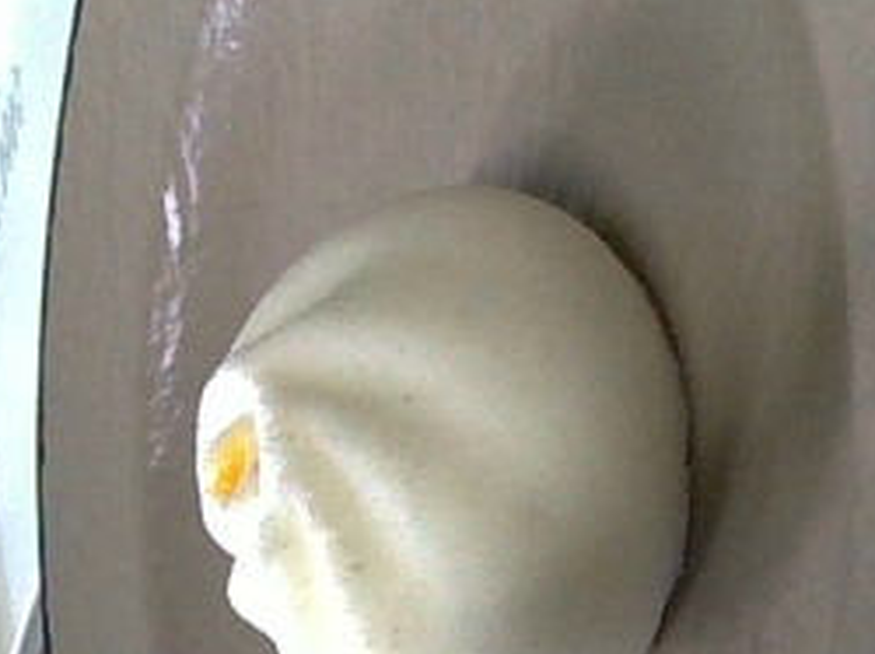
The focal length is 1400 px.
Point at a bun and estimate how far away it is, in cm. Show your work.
Location: (460, 515)
Edges: (234, 557), (683, 401)
Span in pixels = sqrt((683 - 234)^2 + (557 - 401)^2) = 475 px
Actual span ≈ 4.5 cm
Distance from the camera = focal length * actual span / span in pixels = 1400 * 4.5 / 475 = 13.3 cm
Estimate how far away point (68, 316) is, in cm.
24.5
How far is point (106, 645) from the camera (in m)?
0.237
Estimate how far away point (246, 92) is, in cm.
21.7
